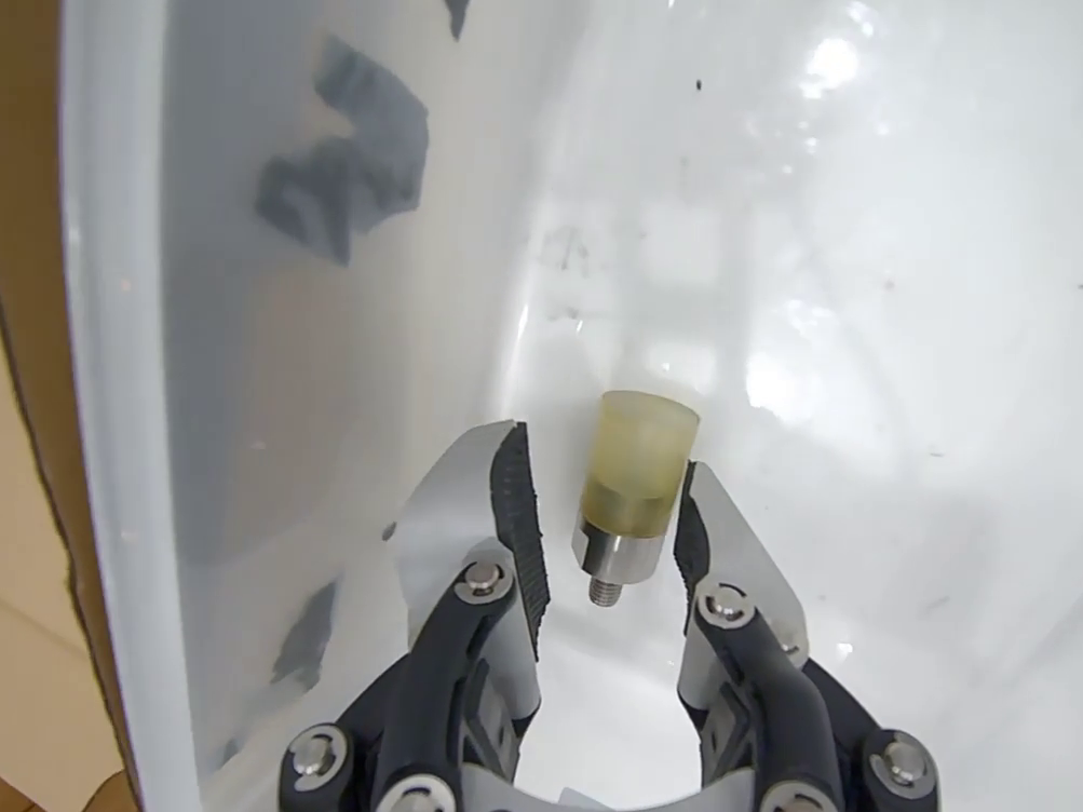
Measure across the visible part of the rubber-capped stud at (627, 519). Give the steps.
Real size ≈ 5.9 cm
Edges: (609, 605), (653, 396)
Apparent size = √((653 − 609)² + (605 − 396)²) = 214 px
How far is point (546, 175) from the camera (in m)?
0.12
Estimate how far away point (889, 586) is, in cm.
14.1
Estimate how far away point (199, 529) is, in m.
0.08
